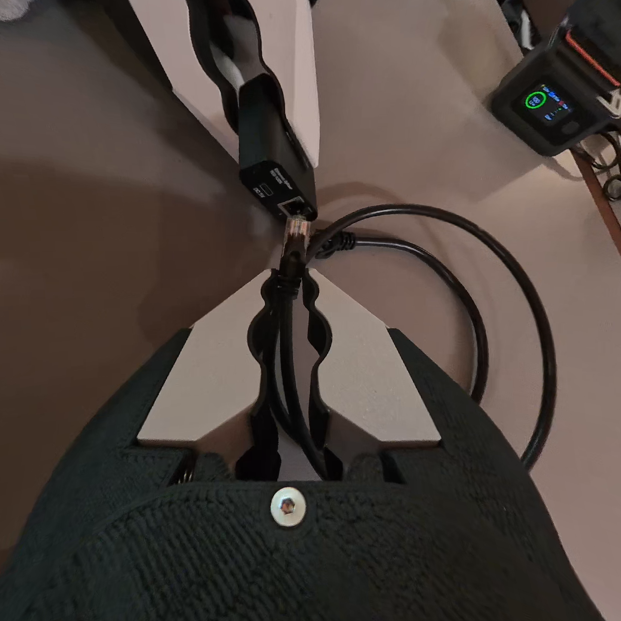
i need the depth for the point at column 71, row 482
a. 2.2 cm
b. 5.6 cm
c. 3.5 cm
b
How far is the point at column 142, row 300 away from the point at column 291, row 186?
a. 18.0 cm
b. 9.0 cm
b
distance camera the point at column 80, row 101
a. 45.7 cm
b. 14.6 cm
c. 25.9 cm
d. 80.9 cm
b
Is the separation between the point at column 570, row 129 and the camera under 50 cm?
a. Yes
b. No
a
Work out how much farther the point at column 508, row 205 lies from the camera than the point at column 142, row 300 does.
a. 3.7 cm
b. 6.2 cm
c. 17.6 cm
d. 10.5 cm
d
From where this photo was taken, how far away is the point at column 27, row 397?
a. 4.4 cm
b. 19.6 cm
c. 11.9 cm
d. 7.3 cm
c
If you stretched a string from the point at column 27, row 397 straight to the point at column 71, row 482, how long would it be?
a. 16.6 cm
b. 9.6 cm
b
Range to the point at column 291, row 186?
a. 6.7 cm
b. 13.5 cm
b
